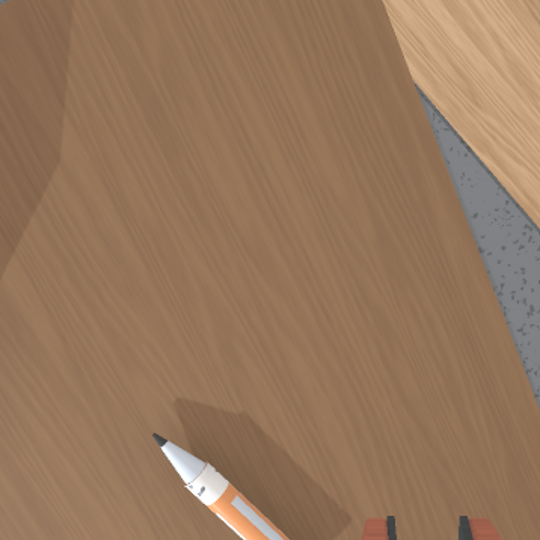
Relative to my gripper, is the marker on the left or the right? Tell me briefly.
Left, no doubt.
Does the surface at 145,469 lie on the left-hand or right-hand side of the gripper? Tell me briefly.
Looks like left.
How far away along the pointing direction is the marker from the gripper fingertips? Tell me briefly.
Approximately 6.3 in.
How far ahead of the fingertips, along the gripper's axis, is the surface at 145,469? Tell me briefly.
Close to 6.6 in.
